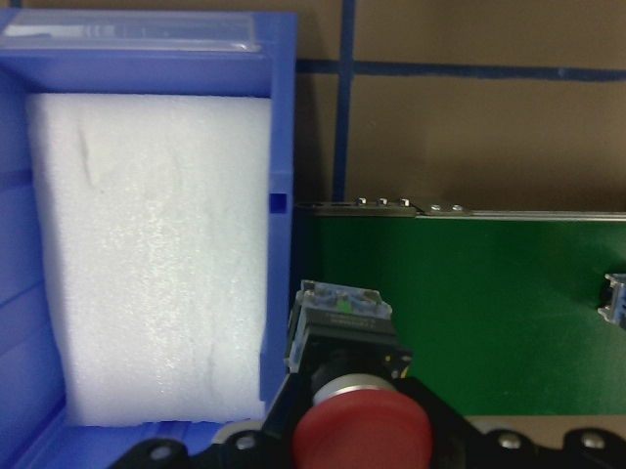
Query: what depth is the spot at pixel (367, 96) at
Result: Somewhere near 348 millimetres.
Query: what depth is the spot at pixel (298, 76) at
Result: Somewhere near 343 millimetres.
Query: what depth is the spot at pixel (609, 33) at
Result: Somewhere near 345 millimetres.
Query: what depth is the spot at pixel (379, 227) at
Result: Somewhere near 296 millimetres.
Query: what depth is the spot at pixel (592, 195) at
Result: Somewhere near 374 millimetres.
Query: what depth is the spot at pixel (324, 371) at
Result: Somewhere near 139 millimetres.
